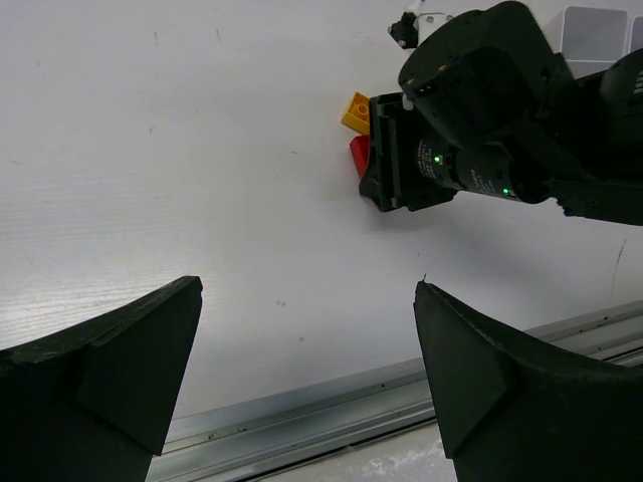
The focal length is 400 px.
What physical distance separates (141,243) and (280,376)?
179 mm

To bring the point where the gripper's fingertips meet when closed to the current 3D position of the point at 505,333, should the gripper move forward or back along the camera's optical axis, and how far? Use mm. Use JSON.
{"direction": "back", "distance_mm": 57}

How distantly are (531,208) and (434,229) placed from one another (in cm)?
15.2

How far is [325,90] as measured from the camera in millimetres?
447

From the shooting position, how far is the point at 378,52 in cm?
48.0

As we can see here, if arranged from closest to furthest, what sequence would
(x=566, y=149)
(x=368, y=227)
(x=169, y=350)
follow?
(x=169, y=350) → (x=566, y=149) → (x=368, y=227)

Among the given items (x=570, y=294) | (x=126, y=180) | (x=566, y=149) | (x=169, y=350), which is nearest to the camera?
(x=169, y=350)

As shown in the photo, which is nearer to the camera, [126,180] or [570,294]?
[126,180]

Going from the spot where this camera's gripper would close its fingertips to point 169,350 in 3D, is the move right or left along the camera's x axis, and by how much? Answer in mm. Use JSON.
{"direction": "left", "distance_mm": 41}

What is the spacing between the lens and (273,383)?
370mm

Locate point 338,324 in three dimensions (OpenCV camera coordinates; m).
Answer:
(0.017, 0.081, 0.399)

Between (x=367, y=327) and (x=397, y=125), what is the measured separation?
0.20 m

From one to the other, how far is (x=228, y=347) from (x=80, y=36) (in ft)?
1.09

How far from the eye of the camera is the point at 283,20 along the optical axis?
450 mm

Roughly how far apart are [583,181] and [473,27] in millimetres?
99

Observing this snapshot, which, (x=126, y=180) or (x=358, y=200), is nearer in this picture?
(x=126, y=180)

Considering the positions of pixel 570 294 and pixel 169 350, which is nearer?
pixel 169 350

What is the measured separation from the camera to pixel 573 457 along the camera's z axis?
60mm

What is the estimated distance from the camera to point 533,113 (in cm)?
20.5

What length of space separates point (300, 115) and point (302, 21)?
0.398 ft

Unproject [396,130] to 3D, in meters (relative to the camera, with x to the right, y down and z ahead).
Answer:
(0.060, -0.092, 0.316)

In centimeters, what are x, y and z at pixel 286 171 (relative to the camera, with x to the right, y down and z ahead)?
(-3.6, -7.7, 41.5)

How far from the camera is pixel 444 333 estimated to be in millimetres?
113

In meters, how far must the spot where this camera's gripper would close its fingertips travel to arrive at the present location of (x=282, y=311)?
0.24

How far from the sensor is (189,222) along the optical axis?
375 mm

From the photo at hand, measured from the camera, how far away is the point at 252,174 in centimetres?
40.3

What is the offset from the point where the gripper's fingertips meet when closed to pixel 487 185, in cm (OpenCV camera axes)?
(11.6, -5.6, 11.1)
